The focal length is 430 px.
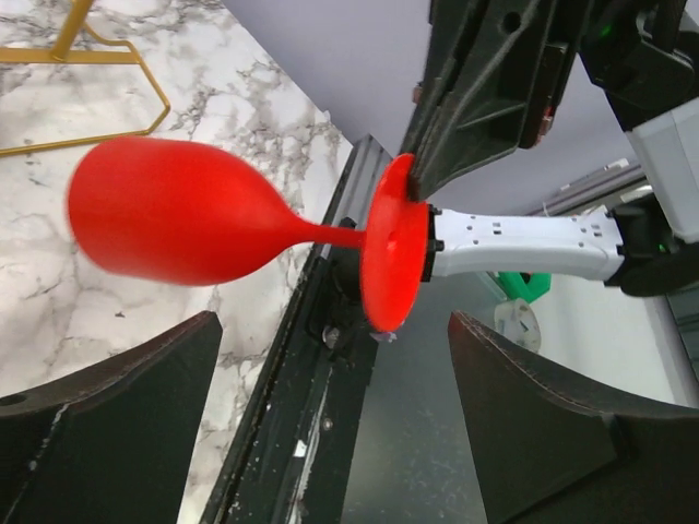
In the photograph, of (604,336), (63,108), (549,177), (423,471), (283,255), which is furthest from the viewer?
(604,336)

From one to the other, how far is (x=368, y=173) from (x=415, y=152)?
0.54 m

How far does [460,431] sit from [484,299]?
0.995 feet

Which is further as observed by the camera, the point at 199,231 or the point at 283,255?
the point at 283,255

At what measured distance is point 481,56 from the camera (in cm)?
17.9

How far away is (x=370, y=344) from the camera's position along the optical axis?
55.8cm

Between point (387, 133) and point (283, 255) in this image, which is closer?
point (283, 255)

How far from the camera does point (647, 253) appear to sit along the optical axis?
0.42 m

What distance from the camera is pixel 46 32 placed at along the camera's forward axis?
38.5 centimetres

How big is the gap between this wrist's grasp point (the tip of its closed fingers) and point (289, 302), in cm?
34.3

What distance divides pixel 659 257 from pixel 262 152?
45.5 centimetres

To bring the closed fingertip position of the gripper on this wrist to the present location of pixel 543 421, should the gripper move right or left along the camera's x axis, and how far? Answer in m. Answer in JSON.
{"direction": "right", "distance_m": 0.041}

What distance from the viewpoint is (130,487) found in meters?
0.09

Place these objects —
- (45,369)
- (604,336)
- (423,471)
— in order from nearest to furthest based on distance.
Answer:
(45,369) < (423,471) < (604,336)

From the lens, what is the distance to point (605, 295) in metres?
2.58

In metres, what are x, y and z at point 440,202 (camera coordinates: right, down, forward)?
(0.167, -0.124, 0.819)

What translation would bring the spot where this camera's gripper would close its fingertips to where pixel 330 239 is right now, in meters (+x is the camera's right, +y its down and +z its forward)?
(-0.004, -0.031, 0.045)

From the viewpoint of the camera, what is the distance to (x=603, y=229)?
443 millimetres

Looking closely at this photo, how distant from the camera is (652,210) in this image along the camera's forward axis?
444 mm

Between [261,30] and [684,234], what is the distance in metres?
0.60

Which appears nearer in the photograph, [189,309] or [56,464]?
[56,464]

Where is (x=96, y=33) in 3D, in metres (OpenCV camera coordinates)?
(-0.256, -0.234, 0.423)

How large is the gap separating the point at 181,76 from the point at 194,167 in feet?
1.18

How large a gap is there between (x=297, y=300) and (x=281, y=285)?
27 millimetres

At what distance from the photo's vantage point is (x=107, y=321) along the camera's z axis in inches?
13.26

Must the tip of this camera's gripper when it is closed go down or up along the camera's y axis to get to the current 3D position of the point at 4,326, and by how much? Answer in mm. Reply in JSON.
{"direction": "down", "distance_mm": 22}

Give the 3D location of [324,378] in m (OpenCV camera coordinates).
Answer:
(-0.032, 0.124, 0.479)
